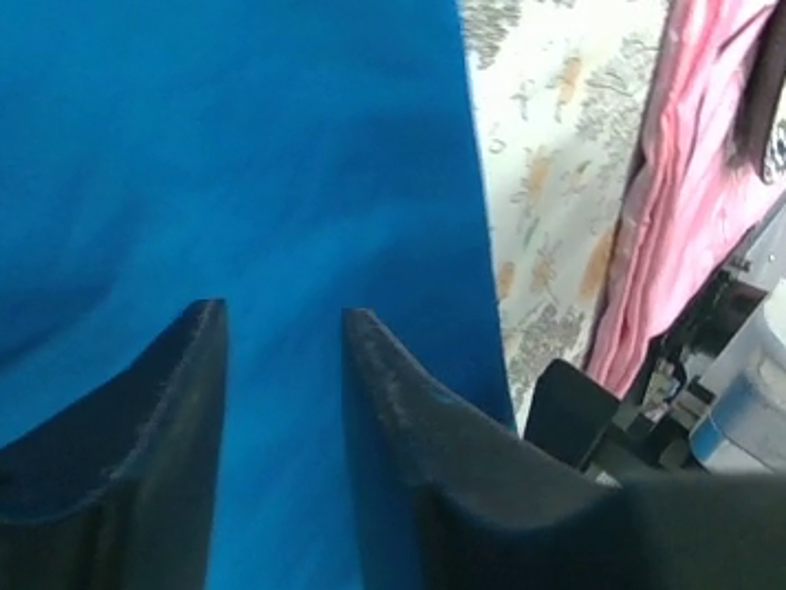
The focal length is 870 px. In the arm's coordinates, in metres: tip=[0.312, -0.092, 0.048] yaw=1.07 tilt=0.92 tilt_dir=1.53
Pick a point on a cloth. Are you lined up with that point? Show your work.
Cloth: pixel (29, 12)
Spot straight below the gripper: (171, 266)
Gap right in the image ≈ -0.024 m
Gap up in the image ≈ 0.054 m
Image right, in the arm's axes = (cos(yaw), sin(yaw)) = (cos(1.07), sin(1.07)) = (0.480, 0.877)
Image up, in the arm's axes = (-sin(yaw), cos(yaw)) = (-0.877, 0.480)
Move = gap right × image right + gap up × image up = -0.024 × (0.480, 0.877) + 0.054 × (-0.877, 0.480) = (-0.059, 0.005) m
Goal = tip + move = (0.312, -0.092) + (-0.059, 0.005) = (0.253, -0.087) m
Length of the move = √((-0.059)² + 0.005²) = 0.059 m
Lined up (within 0.02 m)? 0.059 ≥ 0.02, so no
